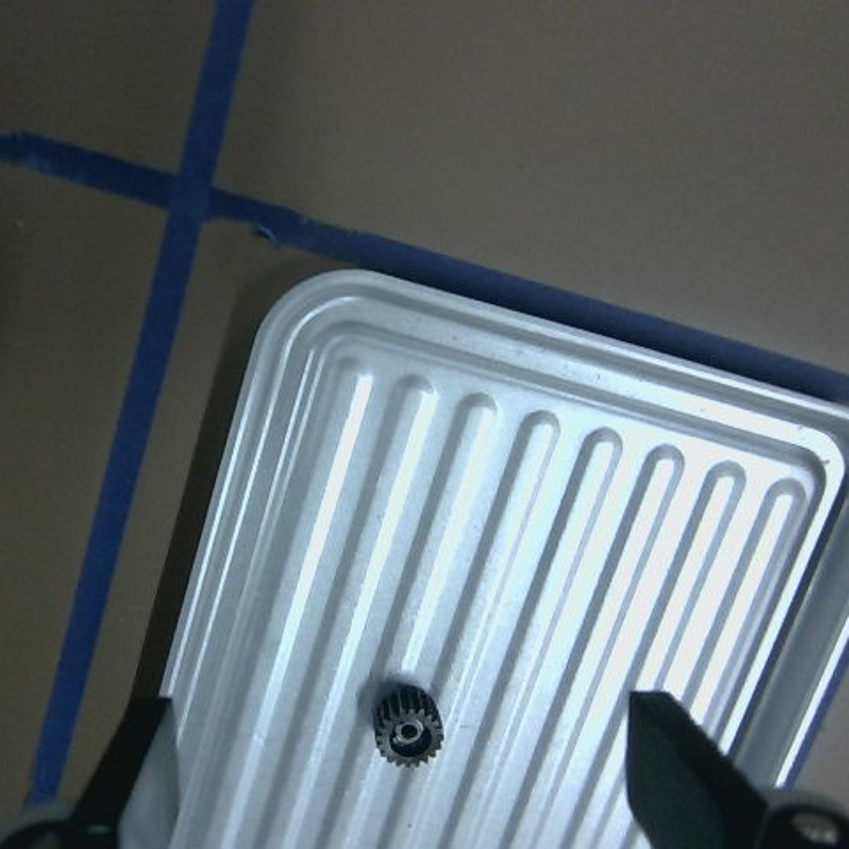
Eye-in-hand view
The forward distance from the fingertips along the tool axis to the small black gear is 9 centimeters.
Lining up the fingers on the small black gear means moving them 1 centimeter right and 5 centimeters down.
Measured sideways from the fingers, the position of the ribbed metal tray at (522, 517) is 5 centimeters right.
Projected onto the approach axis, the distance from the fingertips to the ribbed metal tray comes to 10 centimeters.
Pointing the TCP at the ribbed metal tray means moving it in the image up.
